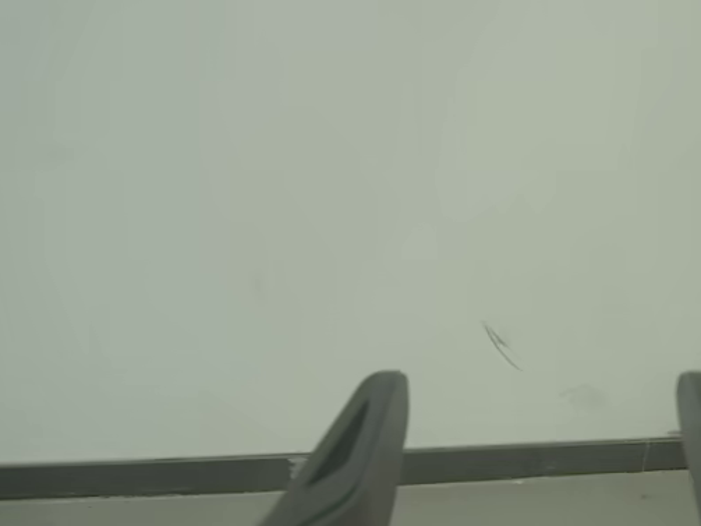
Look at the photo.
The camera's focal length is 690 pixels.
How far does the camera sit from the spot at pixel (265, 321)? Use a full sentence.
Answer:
From the look of it, the spot at pixel (265, 321) is 63.0 cm from the camera.
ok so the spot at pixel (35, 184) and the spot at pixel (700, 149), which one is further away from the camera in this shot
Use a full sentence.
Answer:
Ranking the spot at pixel (35, 184) and the spot at pixel (700, 149) by depth, the farther comes out as the spot at pixel (35, 184).
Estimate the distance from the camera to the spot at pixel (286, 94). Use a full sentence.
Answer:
From the viewpoint of this photo, the spot at pixel (286, 94) is 52.0 cm away.
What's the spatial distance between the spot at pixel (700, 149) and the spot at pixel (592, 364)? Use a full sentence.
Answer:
distance from the spot at pixel (700, 149) to the spot at pixel (592, 364) is roughly 22.7 cm
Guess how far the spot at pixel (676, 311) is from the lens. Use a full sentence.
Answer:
The spot at pixel (676, 311) is at a depth of 56.0 cm.
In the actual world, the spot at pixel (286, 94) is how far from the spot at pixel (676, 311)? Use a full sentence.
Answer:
Going straight from the spot at pixel (286, 94) to the spot at pixel (676, 311) covers 36.9 cm.
